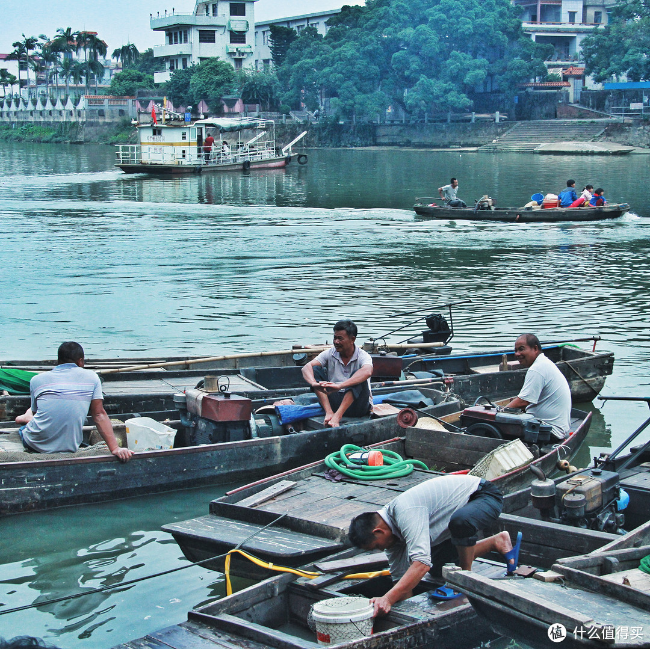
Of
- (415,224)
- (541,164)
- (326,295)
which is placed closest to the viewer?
(326,295)

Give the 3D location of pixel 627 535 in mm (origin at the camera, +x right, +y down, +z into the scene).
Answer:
(2236, 1562, 6230)

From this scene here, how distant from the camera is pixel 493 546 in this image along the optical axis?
241 inches

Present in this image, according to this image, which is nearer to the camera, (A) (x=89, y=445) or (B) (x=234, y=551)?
(B) (x=234, y=551)

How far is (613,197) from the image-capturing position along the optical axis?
125 feet

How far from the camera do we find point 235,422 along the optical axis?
928 cm

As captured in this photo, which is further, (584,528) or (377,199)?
(377,199)

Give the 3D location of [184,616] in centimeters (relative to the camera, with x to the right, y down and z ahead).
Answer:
(-110, 229, 661)

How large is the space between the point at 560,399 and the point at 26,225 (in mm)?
24966

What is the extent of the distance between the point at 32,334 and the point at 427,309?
756 cm

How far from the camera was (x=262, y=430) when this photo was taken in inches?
373

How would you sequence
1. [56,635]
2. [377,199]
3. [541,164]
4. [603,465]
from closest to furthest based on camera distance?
[56,635], [603,465], [377,199], [541,164]

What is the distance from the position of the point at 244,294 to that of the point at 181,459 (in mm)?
11033

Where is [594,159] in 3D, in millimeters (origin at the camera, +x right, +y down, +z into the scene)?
(20714, -12683, 64812)

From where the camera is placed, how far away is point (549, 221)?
29391mm

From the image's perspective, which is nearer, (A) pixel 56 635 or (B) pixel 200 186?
(A) pixel 56 635

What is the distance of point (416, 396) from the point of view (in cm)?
1052

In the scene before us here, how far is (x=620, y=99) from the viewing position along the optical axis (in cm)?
7994

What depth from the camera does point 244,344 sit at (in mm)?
15328

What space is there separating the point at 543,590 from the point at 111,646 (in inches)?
125

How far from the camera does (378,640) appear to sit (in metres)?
5.22

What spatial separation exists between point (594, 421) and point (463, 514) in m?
6.86

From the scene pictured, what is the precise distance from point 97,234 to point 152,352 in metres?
14.7
